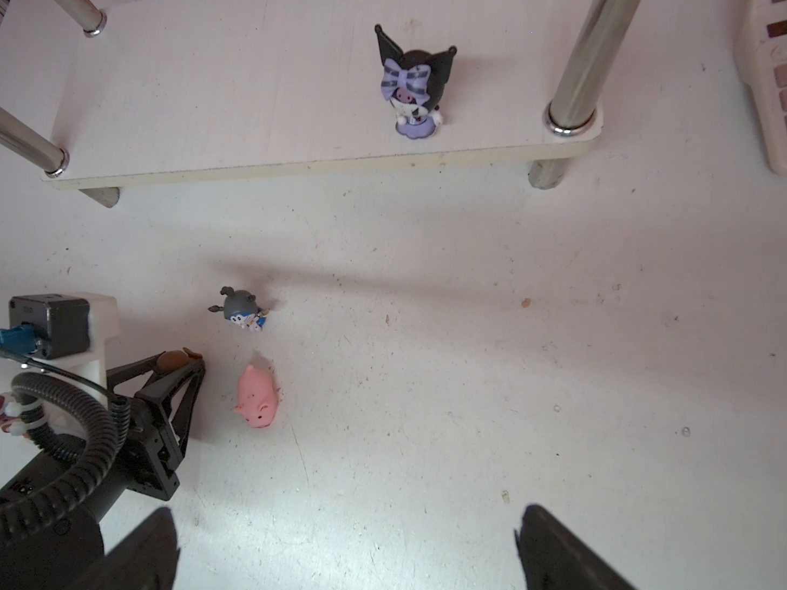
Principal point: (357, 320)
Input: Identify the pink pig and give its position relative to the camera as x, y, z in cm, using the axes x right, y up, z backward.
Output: (-7.5, -5.8, -30.9)
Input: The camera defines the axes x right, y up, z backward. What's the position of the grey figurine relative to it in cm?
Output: (-8.9, 0.6, -31.5)
